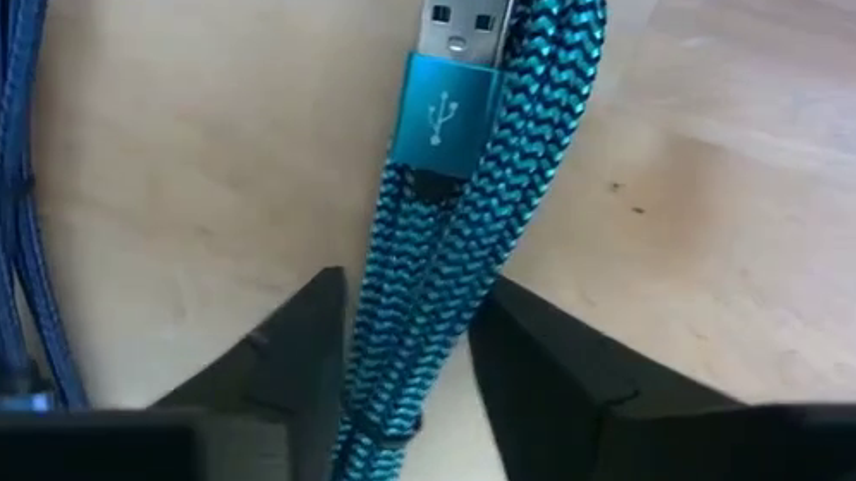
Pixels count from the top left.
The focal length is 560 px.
Distance from the end of the fingers to the coil at (401, 327), please. Use centimeters. Number only.
2.4
